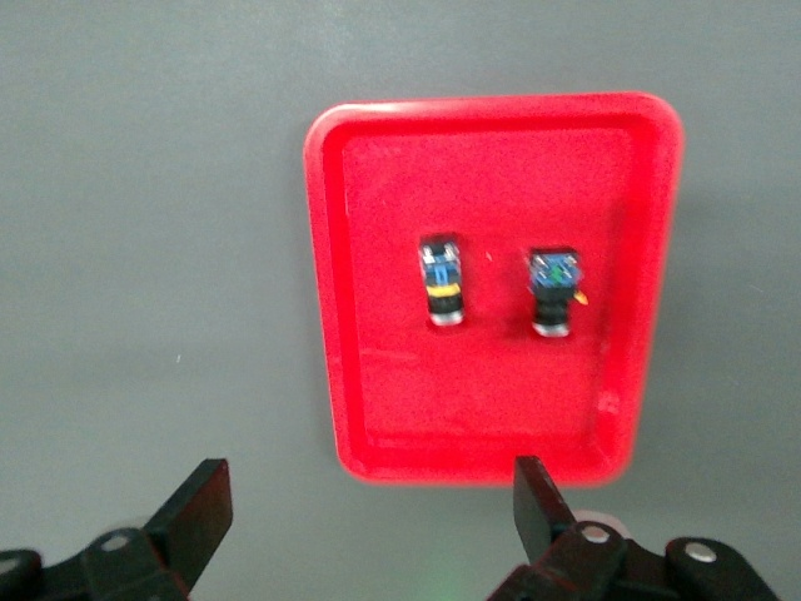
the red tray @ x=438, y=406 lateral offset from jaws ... right: 4.2 cm
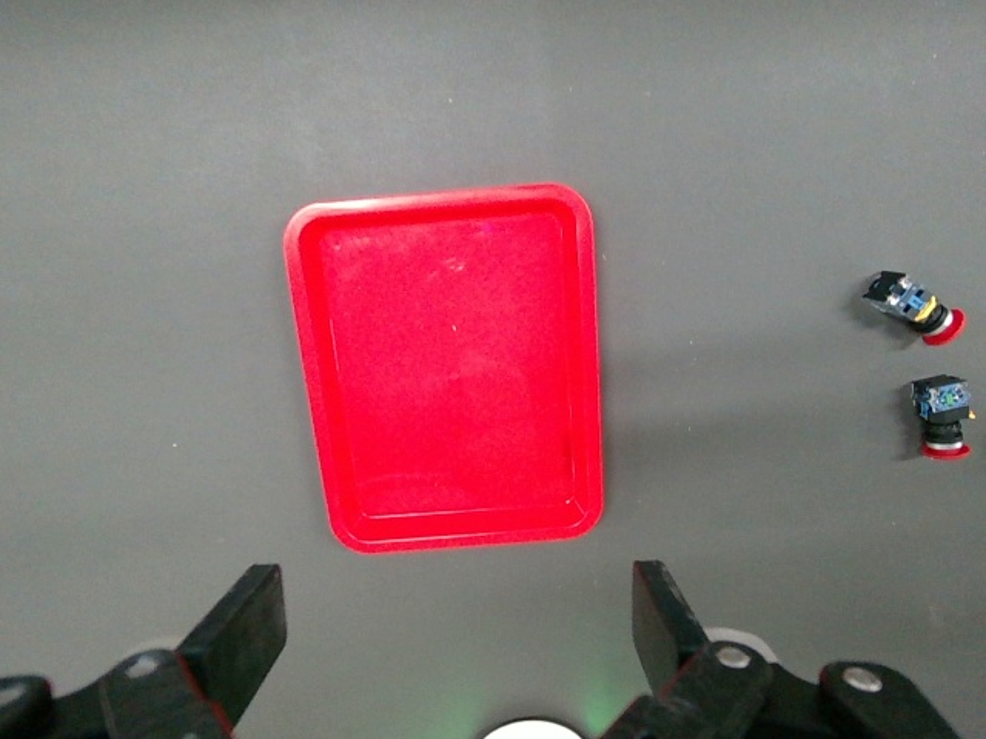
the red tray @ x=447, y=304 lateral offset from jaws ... left: 3.6 cm
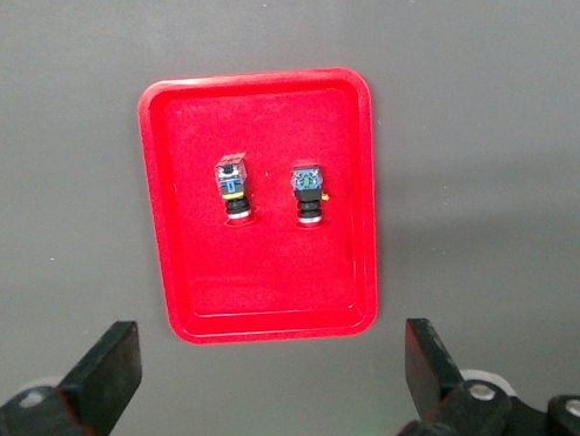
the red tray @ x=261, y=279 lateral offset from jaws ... left: 4.4 cm
